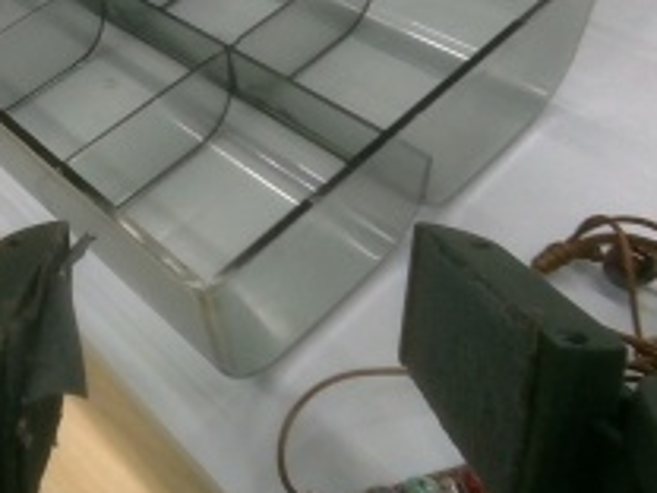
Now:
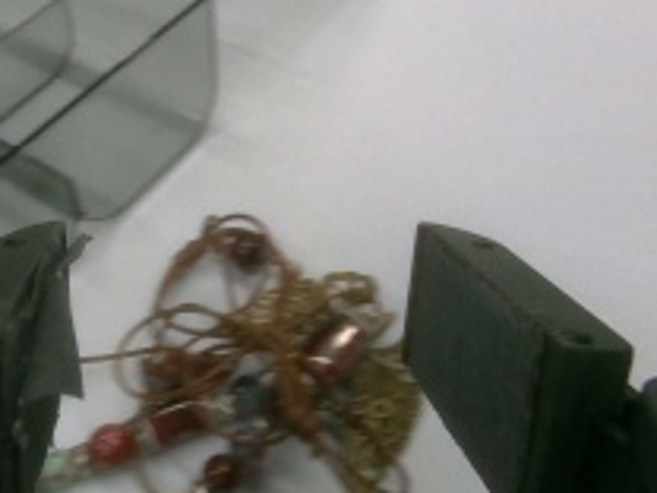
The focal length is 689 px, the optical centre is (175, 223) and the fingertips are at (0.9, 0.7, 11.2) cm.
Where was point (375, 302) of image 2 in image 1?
out of view
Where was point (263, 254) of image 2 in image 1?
out of view
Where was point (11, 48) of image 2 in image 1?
out of view
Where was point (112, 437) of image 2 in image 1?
[472, 472]
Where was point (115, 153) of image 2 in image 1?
[456, 129]
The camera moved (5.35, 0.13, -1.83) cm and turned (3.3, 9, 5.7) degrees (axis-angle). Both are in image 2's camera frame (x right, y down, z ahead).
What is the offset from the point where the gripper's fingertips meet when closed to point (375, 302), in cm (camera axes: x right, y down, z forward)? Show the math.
Same point in image 1: out of view, so can't triangulate
Estimated depth ≈ 15.1 cm
Right of the camera = (x − centre x) × depth ÷ focal length = (375 − 175) × 15.1 ÷ 689 = 4.4 cm
Down from the camera = (y − centre y) × depth ÷ focal length = (302 − 223) × 15.1 ÷ 689 = 1.7 cm
Offset = (right, down, depth) − fingertips = (4.4, 1.7, 15.1) − (0.9, 0.7, 11.2) = (3.5, 1.0, 3.9) cm
Would the fingertips close on that exact spot? no
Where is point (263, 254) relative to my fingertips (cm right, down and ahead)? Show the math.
Same point in image 1: out of view, so can't triangulate
Estimated depth ≈ 16.9 cm
Right of the camera = (x − centre x) × depth ÷ focal length = (263 − 175) × 16.9 ÷ 689 = 2.2 cm
Down from the camera = (y − centre y) × depth ÷ focal length = (254 − 223) × 16.9 ÷ 689 = 0.8 cm
Offset = (right, down, depth) − fingertips = (2.2, 0.8, 16.9) − (0.9, 0.7, 11.2) = (1.3, 0.1, 5.7) cm
Would the fingertips close on that exact spot? no
